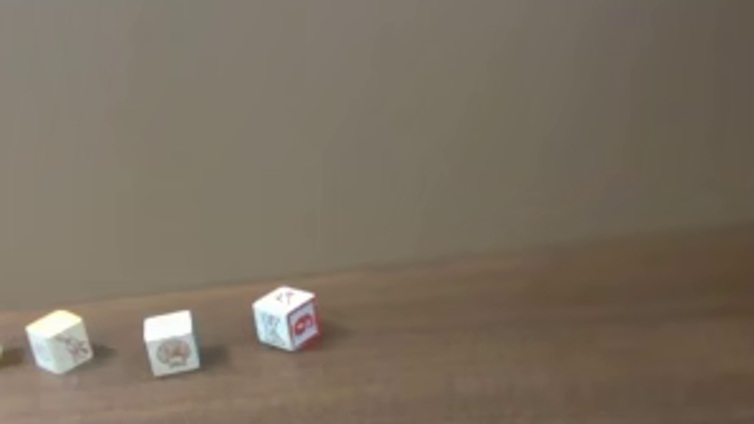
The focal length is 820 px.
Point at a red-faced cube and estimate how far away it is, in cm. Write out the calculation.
Pixel: (286, 311)
Endpoints: (282, 288), (291, 348)
Size in the image = sqrt((291 - 282)^2 + (348 - 288)^2) = 61 px
True size ≈ 3.9 cm
Depth = focal length * true size / size in the image = 820 * 3.9 / 61 = 52.4 cm
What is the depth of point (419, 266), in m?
0.611
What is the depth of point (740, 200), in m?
0.578
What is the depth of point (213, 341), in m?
0.556
